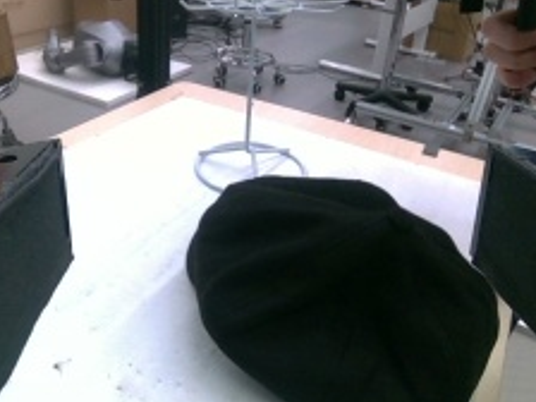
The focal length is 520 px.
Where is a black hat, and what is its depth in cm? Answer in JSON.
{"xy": [348, 309], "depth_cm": 34.6}
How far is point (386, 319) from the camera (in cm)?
34.2
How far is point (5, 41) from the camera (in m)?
1.51
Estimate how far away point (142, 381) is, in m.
0.36
